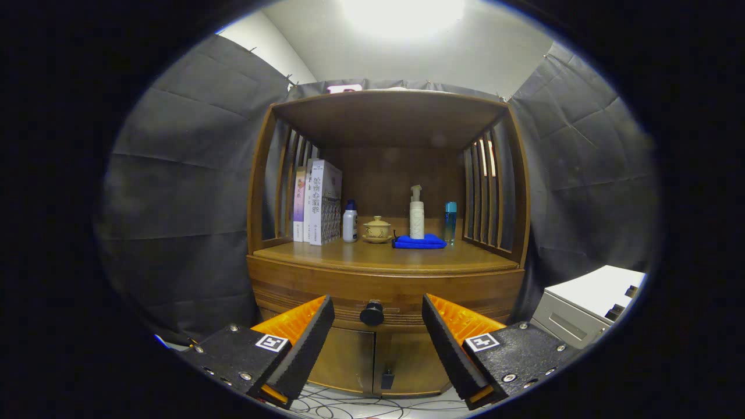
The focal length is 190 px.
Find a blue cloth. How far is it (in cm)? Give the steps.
Pixel: (404, 242)
Opposite edges: (394, 241), (444, 241)
Apparent size = 444 - 394 = 50 px
Physical size ≈ 13.3 cm
Distance = focal length * physical size / apparent size = 190 * 13.3 / 50 = 50.5 cm
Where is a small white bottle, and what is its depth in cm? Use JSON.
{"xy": [350, 214], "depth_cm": 54.9}
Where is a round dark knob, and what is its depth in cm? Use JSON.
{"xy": [371, 315], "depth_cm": 25.0}
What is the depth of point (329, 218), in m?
0.548
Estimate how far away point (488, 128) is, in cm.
39.8
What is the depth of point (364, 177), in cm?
69.2
